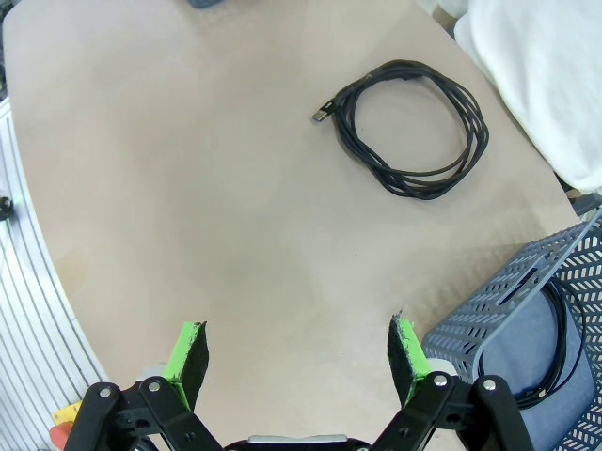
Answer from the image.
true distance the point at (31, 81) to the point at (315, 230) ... 48.1 cm.
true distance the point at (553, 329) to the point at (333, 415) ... 29.1 cm.
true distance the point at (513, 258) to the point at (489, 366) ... 12.7 cm.
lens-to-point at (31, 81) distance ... 35.8 cm.
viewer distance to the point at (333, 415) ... 30.9 cm.
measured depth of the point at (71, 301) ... 31.5 cm.
